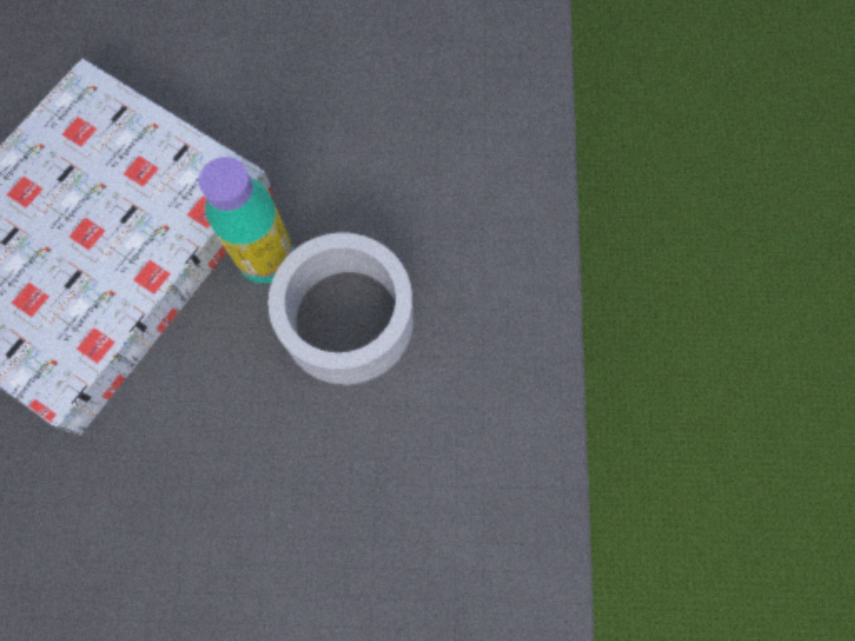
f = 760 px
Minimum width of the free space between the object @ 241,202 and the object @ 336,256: 11 millimetres
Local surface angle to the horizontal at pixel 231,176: 0 deg
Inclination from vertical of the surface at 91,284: 90 deg
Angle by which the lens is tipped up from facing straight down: 17 deg
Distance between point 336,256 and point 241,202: 96 millimetres
